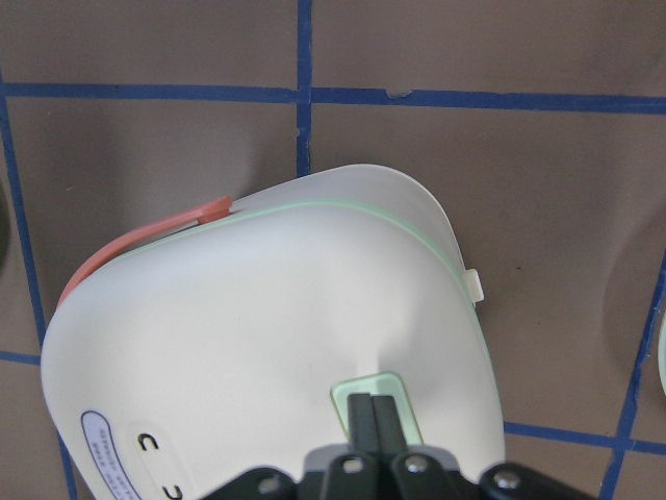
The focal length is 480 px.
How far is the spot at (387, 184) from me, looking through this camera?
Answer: 25.2 centimeters
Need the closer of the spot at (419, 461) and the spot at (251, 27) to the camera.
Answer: the spot at (419, 461)
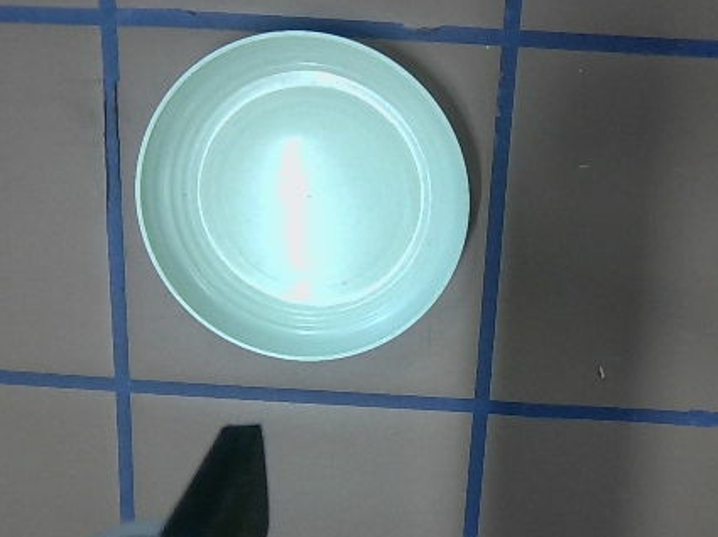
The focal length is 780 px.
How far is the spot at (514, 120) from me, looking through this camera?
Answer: 47.0 centimeters
